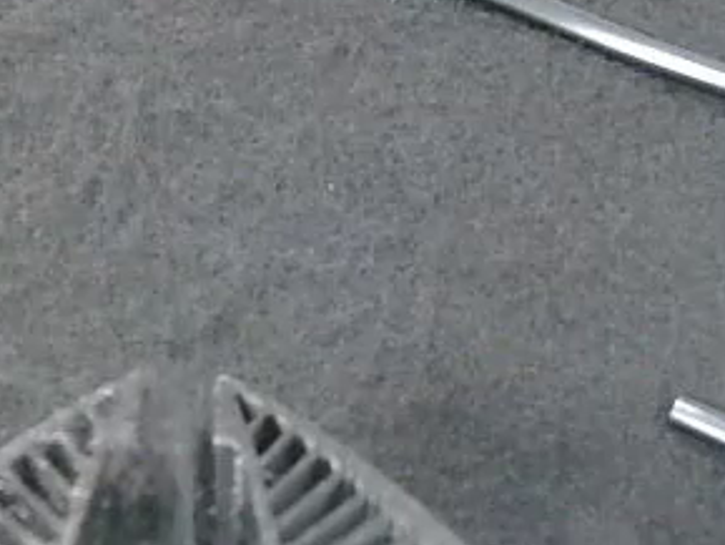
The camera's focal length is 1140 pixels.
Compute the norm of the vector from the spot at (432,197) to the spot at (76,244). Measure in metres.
0.056 m
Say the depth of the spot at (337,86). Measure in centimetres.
18.5 cm
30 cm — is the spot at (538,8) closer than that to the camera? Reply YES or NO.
YES
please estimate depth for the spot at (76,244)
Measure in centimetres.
17.5 cm
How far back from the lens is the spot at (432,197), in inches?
7.0 in
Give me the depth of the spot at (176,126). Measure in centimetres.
18.2 cm
